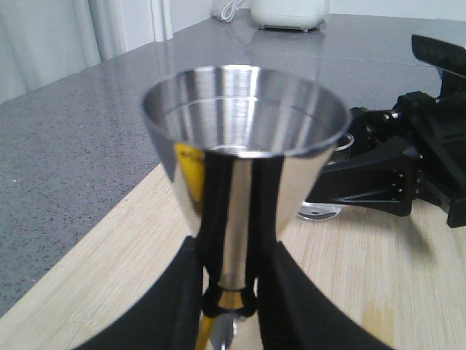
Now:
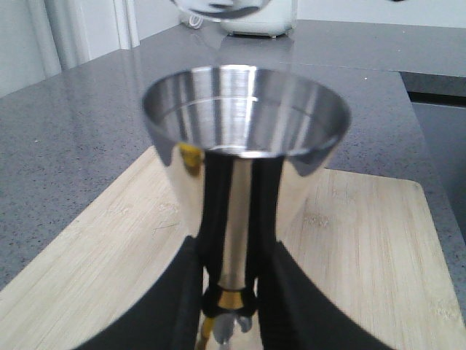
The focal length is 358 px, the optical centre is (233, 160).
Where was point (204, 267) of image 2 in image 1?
on the gripper
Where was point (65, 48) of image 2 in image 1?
[104, 40]
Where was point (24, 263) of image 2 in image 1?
[75, 237]
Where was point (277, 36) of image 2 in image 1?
[308, 30]
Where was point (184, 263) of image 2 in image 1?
on the gripper
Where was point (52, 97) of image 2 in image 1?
[92, 86]
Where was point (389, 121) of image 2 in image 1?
hidden
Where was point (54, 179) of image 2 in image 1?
[99, 162]
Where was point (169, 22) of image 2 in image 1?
[202, 15]
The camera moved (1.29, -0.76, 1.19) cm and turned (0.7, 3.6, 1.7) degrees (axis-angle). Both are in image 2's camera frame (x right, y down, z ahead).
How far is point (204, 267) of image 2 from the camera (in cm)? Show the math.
Match in image 1: it moves with the camera, so can't triangulate
Depth ≈ 9.6 cm
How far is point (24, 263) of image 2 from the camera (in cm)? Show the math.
Match in image 1: (75, 237)
Lens distortion: small
With the camera's turn undone = (75, 237) rotated by (-0.7, -3.6, -1.7) degrees = (49, 249)
Disparity in x = 49 − 24 = 25 px
Pixels from centre = 49 − 233 = -184 px
Depth = (focal length × move right − pixels from centre × move ahead) ÷ disparity = (358 × 1.29 − (-184) × 1.19) ÷ 25 = (461.82 − (-218.96)) ÷ 25 = 680.78 ÷ 25 = 27.2 cm
